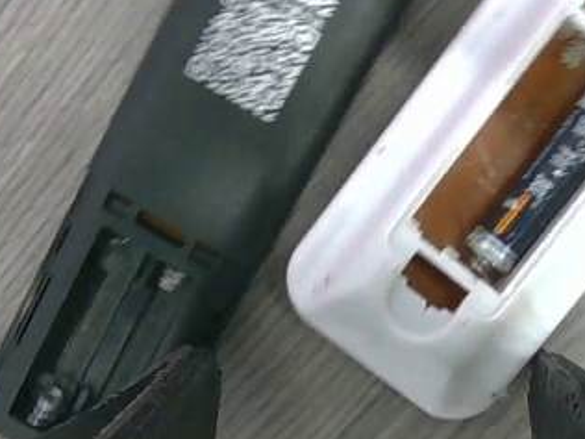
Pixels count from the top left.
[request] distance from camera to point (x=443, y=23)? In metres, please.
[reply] 0.148
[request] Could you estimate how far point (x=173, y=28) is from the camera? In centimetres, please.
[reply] 14.3
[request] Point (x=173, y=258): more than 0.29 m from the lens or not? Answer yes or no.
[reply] no
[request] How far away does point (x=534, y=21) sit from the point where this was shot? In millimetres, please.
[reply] 128
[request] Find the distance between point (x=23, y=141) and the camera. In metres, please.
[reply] 0.166
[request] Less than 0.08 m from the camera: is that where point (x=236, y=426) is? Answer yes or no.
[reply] no
